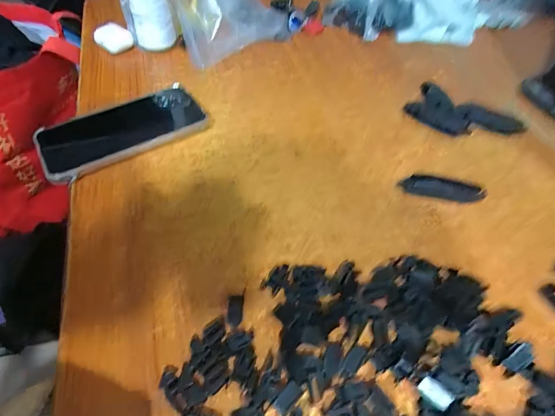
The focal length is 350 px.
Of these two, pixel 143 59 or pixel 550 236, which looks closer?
pixel 550 236

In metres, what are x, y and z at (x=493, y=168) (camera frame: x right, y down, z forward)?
(0.223, -0.041, 0.370)

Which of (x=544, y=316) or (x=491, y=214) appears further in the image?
(x=491, y=214)

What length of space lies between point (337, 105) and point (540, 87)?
25.3 cm

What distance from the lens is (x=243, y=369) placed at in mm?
227

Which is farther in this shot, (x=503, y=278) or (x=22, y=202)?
(x=22, y=202)

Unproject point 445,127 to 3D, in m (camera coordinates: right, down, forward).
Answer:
(0.190, -0.091, 0.401)

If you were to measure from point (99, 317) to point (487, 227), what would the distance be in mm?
330

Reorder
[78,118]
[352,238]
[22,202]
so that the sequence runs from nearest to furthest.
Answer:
[352,238] < [78,118] < [22,202]

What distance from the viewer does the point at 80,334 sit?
24.3cm

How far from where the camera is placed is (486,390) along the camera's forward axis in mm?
234

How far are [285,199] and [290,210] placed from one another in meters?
0.01

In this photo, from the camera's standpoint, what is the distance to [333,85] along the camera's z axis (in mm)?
454

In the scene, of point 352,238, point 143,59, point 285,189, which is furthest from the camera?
point 143,59

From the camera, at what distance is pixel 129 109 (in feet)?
1.27

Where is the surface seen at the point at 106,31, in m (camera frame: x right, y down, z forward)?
(-0.231, -0.239, 0.472)

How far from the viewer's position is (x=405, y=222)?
321 millimetres

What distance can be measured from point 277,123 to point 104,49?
271 mm

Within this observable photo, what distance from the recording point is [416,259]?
288 mm

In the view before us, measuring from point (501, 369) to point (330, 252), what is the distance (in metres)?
0.14

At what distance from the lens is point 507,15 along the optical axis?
1.891 feet

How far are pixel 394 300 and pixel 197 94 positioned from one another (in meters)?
0.33

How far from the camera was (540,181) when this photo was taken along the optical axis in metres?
0.36
